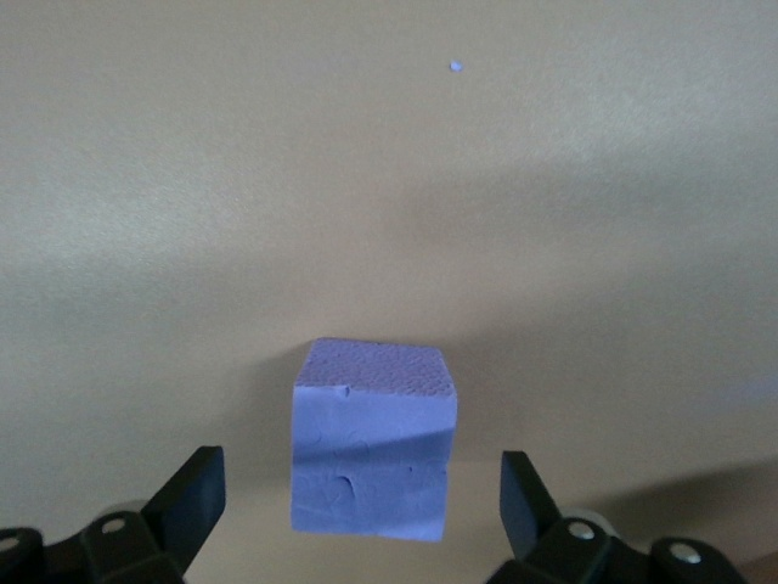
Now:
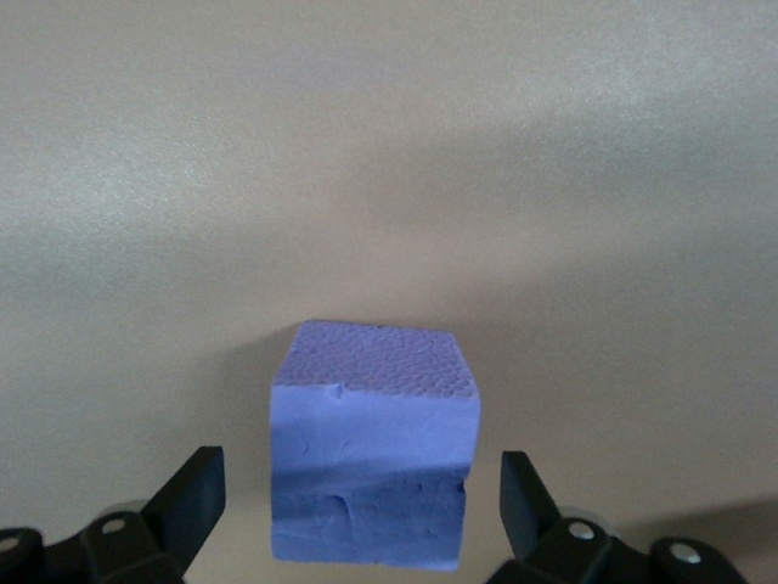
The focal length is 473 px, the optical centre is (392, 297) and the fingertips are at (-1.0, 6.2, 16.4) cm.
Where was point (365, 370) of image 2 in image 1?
[366, 376]
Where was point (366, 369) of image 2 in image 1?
[367, 375]
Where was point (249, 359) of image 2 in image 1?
[271, 369]
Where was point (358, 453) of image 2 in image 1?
[361, 441]
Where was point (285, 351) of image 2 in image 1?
[301, 362]
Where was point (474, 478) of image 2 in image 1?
[454, 462]
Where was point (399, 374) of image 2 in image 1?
[394, 379]
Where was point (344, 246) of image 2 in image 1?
[350, 276]
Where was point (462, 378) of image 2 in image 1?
[444, 382]
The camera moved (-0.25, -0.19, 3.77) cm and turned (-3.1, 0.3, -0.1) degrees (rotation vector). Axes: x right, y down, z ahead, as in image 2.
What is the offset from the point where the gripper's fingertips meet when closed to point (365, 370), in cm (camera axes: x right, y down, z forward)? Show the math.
Match in image 1: (366, 376)
Lens distortion: small
Corrected for the turn = (366, 376) rotated by (3.1, -0.3, 0.1) degrees = (364, 350)
Shift in y = 350 - 370 = -20 px
Pixels from centre = 350 - 297 = 53 px
Depth = (focal length × move down - pixels from centre × move ahead) / shift = (473 × (-0.19) - 53 × 3.77) / (-20) = (-89.87 - 199.81) / (-20) = -289.68 / (-20) = 14.5 cm
Right of the camera = (x - centre x) × depth / focal length = (365 - 392) × 14.5 / 473 = -0.8 cm
Down from the camera = (y - centre y) × depth / focal length = (370 - 297) × 14.5 / 473 = 2.2 cm
From the fingertips = (right, down, depth) - fingertips = (-0.8, 2.2, 14.5) - (-1.0, 6.2, 16.4) = (0.2, -4.0, -1.9) cm
Would the fingertips close on that exact spot? no
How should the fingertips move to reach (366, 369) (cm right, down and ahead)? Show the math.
Match in image 1: (367, 375)
Lens distortion: small
Corrected for the turn = (367, 375) rotated by (3.1, -0.3, 0.1) degrees = (365, 349)
Shift in y = 349 - 369 = -20 px
Pixels from centre = 349 - 297 = 52 px
Depth = (focal length × move down - pixels from centre × move ahead) / shift = (473 × (-0.19) - 52 × 3.77) / (-20) = (-89.87 - 196.04) / (-20) = -285.91 / (-20) = 14.3 cm
Right of the camera = (x - centre x) × depth / focal length = (366 - 392) × 14.3 / 473 = -0.8 cm
Down from the camera = (y - centre y) × depth / focal length = (369 - 297) × 14.3 / 473 = 2.2 cm
From the fingertips = (right, down, depth) - fingertips = (-0.8, 2.2, 14.3) - (-1.0, 6.2, 16.4) = (0.2, -4.0, -2.1) cm
Would the fingertips close on that exact spot? no
